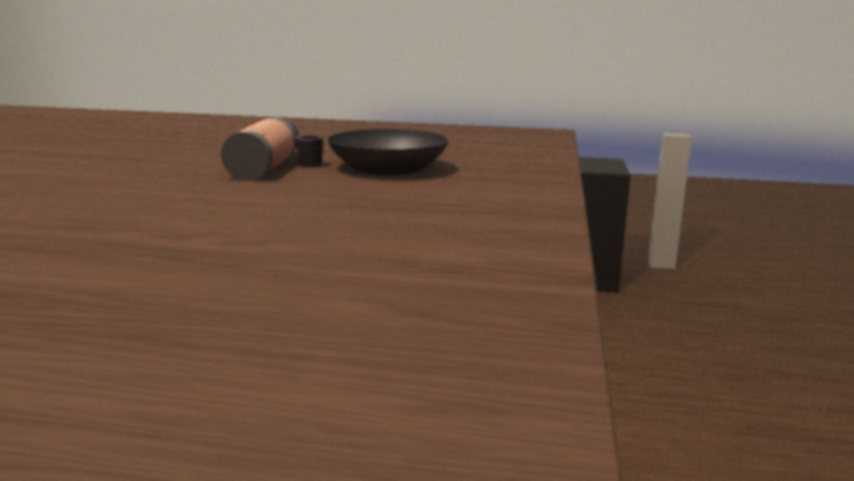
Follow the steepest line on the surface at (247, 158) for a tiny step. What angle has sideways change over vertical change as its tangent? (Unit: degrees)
0 degrees

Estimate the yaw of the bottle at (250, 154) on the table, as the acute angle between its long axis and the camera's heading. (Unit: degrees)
5 degrees

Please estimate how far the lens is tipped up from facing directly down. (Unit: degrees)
73 degrees

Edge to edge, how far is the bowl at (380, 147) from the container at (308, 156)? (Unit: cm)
0.8 centimeters

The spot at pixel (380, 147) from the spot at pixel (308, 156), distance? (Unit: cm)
10.2 centimeters

